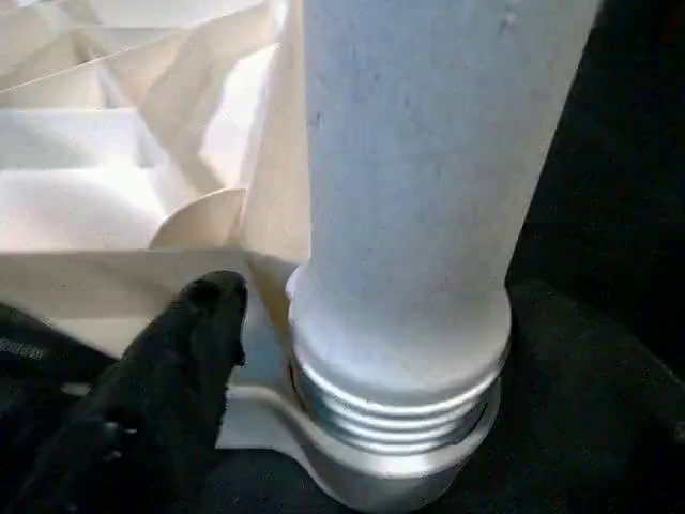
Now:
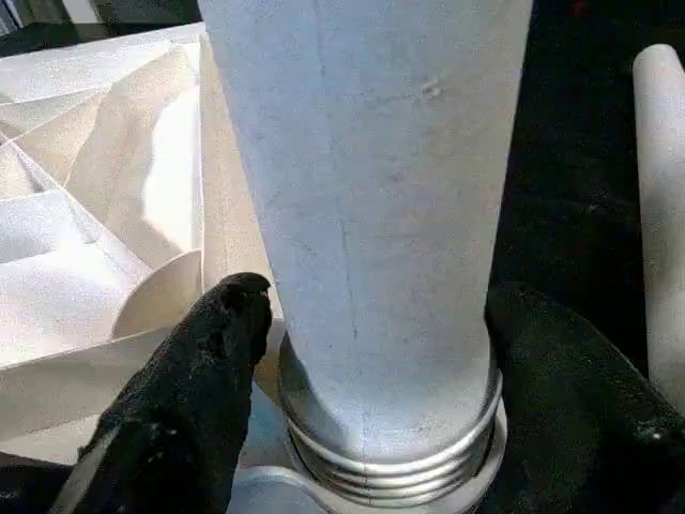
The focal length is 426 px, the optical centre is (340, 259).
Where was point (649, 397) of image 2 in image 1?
on the gripper
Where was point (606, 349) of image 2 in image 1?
on the gripper
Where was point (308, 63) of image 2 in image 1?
out of view
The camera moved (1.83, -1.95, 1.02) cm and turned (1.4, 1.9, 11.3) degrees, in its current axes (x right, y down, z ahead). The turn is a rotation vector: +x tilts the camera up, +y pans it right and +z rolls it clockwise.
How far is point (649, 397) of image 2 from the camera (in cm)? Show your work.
In image 1: it moves with the camera, so can't triangulate
Estimated depth ~ 5.9 cm
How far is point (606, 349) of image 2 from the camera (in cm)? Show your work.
In image 1: it moves with the camera, so can't triangulate
Estimated depth ~ 6.8 cm
